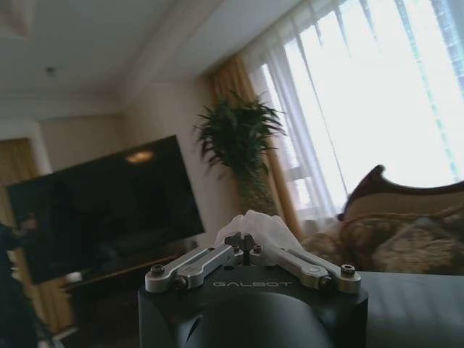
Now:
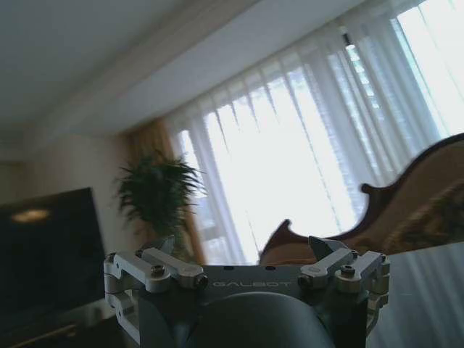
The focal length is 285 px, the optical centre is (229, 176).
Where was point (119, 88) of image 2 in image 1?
[188, 28]
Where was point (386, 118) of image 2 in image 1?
out of view
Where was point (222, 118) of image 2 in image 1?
[305, 44]
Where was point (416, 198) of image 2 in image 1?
out of view
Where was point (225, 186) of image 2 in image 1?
[310, 124]
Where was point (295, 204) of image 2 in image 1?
[394, 143]
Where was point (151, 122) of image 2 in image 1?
[228, 59]
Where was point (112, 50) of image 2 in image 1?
out of view
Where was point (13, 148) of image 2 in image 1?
[112, 101]
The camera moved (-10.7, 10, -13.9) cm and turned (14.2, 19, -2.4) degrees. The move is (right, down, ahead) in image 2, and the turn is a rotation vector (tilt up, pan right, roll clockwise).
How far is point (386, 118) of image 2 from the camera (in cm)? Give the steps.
Same point in image 1: out of view, so can't triangulate
Depth by eye ≈ 217.1 cm
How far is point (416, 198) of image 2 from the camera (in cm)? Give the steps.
Same point in image 1: out of view, so can't triangulate
Depth by eye ≈ 151.9 cm
